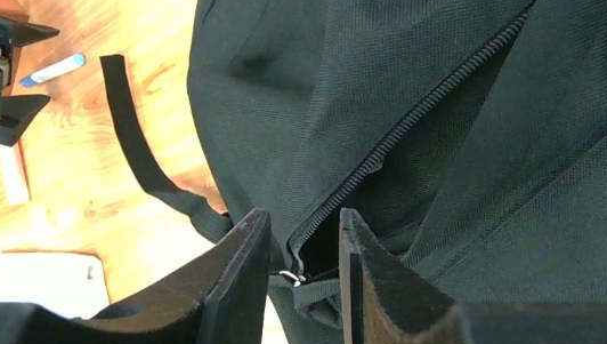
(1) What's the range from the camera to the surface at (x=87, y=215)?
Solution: approx. 548 mm
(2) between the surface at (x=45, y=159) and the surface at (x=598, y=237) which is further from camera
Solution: the surface at (x=45, y=159)
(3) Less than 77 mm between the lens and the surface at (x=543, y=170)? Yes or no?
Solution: no
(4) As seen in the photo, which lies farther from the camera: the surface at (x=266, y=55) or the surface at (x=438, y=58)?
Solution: the surface at (x=266, y=55)
